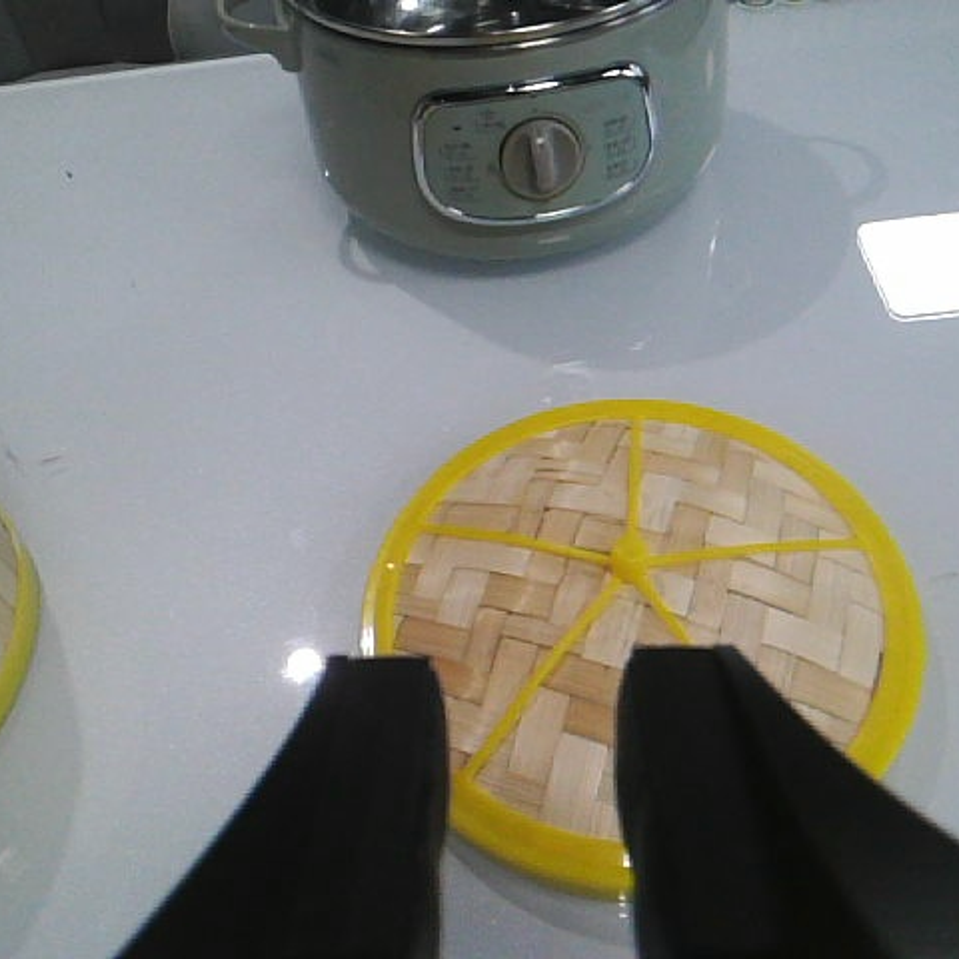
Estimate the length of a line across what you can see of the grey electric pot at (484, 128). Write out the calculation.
Actual size ≈ 22.6 cm
Edge pixels: (310, 129), (720, 129)
Size in the image = 720 - 310 = 410 px
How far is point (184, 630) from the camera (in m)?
0.428
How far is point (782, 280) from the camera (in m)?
0.537
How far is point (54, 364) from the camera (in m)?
0.544
